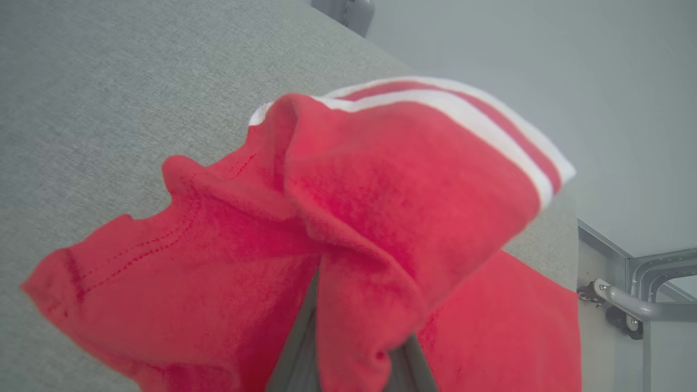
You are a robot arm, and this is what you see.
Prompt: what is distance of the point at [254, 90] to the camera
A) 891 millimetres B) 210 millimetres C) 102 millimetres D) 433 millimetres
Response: B) 210 millimetres

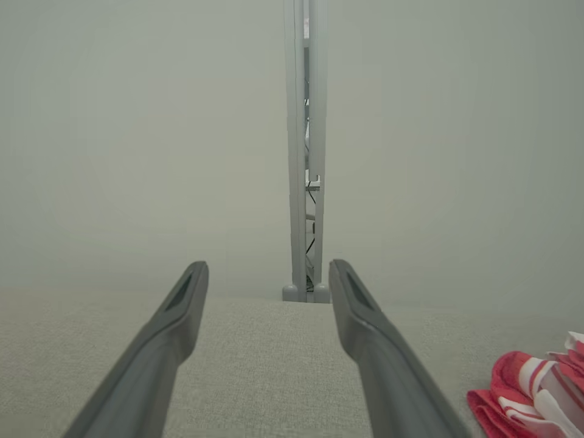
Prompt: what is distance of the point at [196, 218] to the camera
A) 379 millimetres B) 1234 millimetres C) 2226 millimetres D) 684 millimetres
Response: D) 684 millimetres

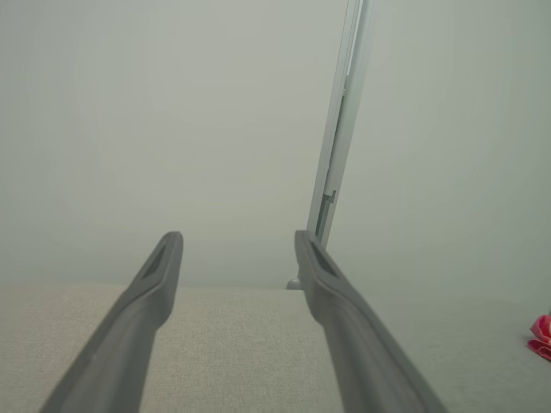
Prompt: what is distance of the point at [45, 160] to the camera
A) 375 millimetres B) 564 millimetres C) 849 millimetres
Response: B) 564 millimetres

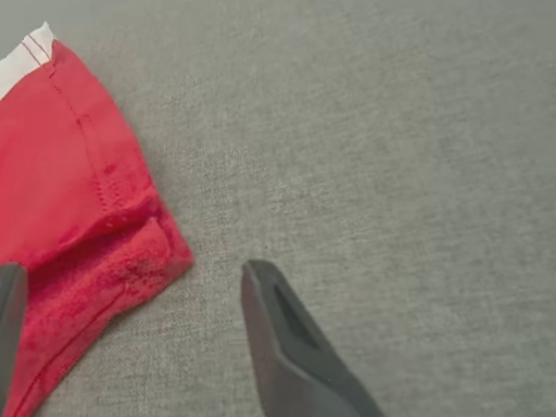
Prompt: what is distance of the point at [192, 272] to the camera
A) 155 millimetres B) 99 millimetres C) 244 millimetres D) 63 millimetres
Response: A) 155 millimetres

